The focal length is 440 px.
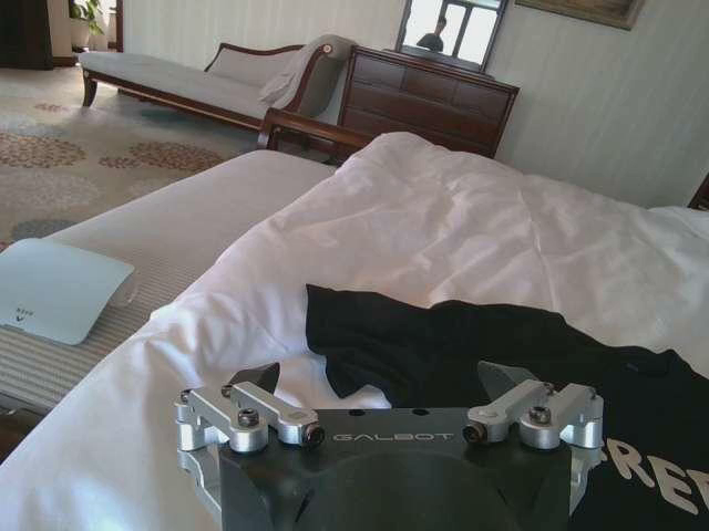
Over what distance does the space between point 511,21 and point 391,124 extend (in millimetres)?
1145

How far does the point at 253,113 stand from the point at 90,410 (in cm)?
302.3

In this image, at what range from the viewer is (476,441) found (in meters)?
0.13

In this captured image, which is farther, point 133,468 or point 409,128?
point 409,128

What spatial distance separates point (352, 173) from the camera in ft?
3.22

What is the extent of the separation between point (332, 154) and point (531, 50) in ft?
5.38

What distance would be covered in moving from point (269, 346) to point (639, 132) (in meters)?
3.73

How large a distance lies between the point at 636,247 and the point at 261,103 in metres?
2.64

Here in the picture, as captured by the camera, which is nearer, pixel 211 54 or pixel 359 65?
pixel 359 65

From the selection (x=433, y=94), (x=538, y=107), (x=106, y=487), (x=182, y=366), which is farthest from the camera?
(x=538, y=107)

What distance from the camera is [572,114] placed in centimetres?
328.5

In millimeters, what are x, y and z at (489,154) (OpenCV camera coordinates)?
(930, -823, 3062)

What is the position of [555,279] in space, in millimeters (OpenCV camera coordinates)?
(340, 14, 745)

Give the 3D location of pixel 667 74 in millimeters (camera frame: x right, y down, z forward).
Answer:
(2191, -1390, 3058)

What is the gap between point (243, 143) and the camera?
3395 mm

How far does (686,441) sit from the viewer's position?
18.35 inches

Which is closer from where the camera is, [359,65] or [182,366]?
[182,366]

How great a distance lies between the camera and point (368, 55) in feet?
9.77

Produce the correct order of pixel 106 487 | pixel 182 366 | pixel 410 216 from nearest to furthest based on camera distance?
1. pixel 106 487
2. pixel 182 366
3. pixel 410 216

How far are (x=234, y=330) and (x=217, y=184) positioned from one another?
38.41 inches

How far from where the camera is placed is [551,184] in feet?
4.96

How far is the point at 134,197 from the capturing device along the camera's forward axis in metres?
2.14

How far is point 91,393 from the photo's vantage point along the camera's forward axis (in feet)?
1.04
